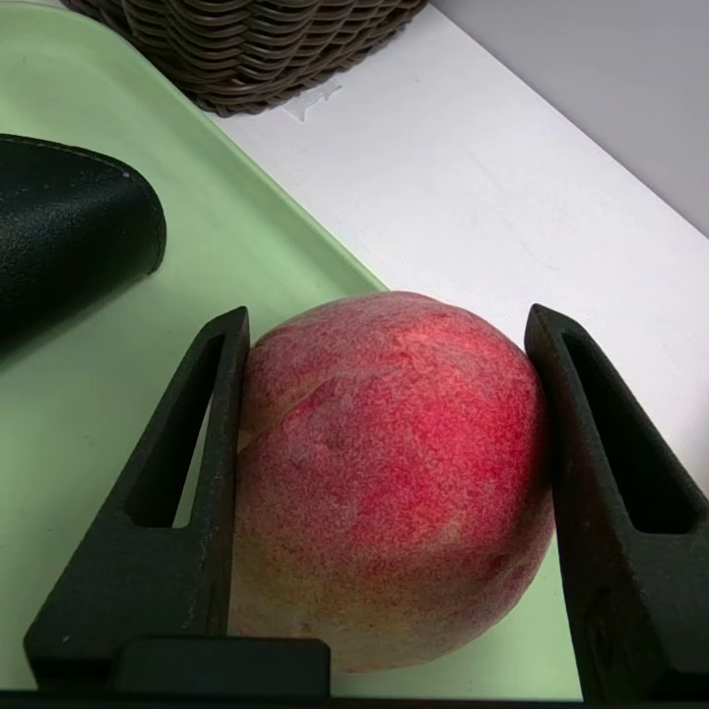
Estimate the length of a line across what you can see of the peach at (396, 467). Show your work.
True size ~ 6.7 cm
Endpoints: (387, 668), (404, 292)
Size in pixels = sqrt((404 - 387)**2 + (668 - 292)**2) = 376 px
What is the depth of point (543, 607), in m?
0.166
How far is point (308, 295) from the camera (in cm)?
19.3
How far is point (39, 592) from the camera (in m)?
0.133
